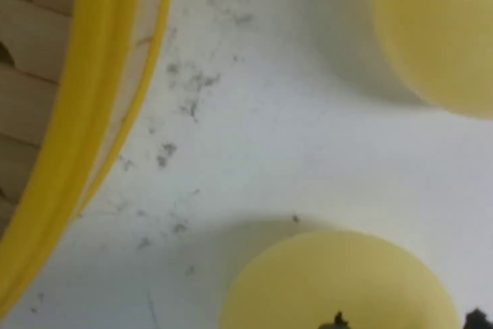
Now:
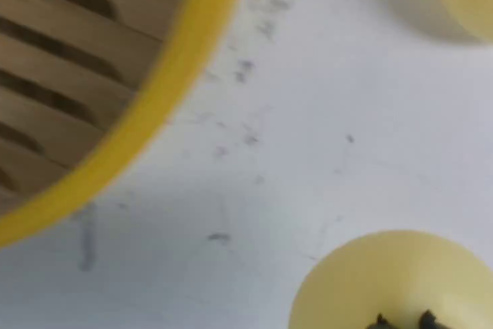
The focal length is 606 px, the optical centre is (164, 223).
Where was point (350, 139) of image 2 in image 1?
[288, 218]
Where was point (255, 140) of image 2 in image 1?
[184, 227]
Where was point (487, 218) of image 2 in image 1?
[457, 293]
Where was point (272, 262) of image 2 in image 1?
out of view
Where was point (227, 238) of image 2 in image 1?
out of view
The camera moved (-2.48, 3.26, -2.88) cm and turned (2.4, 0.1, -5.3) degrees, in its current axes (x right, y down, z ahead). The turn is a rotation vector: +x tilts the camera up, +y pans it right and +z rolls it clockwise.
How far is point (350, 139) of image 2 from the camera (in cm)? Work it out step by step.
Same point in image 1: (288, 218)
Lens distortion: small
Corrected for the turn = (288, 218) rotated by (-2.4, -0.1, 5.3) degrees = (286, 255)
Disparity in y = 255 − 139 = 116 px
Pixels from centre = 255 − 223 = 32 px
Depth = (focal length × move down − pixels from centre × move ahead) / disparity = (606 × 3.26 − 32 × (-2.88)) / 116 = (1975.56 − (-92.16)) / 116 = 2067.72 / 116 = 17.8 cm
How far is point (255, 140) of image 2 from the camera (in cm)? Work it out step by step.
Same point in image 1: (184, 227)
Lens distortion: small
Corrected for the turn = (184, 227) rotated by (-2.4, -0.1, 5.3) degrees = (181, 254)
Disparity in y = 254 − 140 = 114 px
Pixels from centre = 254 − 223 = 31 px
Depth = (focal length × move down − pixels from centre × move ahead) / disparity = (606 × 3.26 − 31 × (-2.88)) / 114 = (1975.56 − (-89.28)) / 114 = 2064.84 / 114 = 18.1 cm
